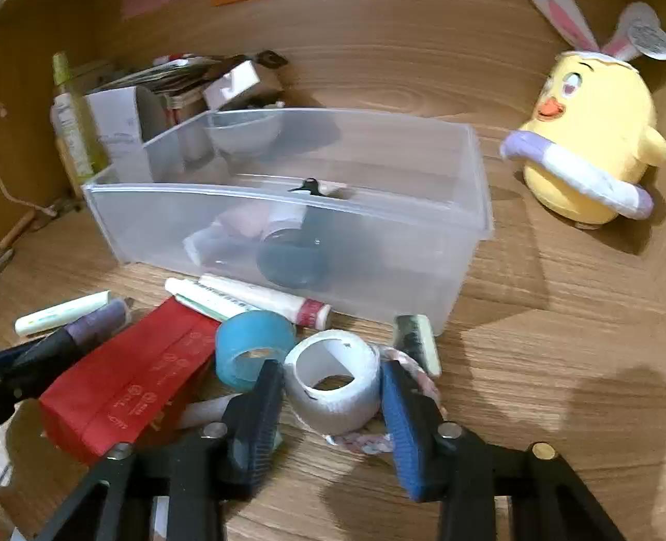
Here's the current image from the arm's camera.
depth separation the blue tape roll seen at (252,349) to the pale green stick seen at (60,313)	4.3 cm
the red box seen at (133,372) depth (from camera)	11.6 cm
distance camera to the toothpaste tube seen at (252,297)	17.4 cm
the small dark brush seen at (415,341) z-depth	13.6 cm
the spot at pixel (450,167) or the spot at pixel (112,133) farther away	the spot at pixel (112,133)
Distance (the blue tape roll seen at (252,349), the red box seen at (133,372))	5.8 cm
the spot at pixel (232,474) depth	6.0 cm
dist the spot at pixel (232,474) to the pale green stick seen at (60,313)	20.6 cm
